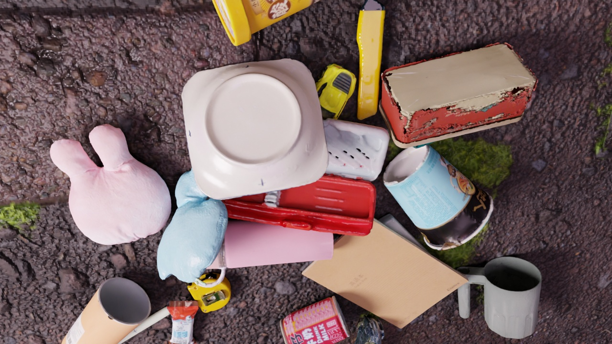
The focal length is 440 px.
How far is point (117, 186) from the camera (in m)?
0.523
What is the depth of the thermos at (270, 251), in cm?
60.5
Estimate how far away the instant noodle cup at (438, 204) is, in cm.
59.7
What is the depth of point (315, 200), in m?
0.536
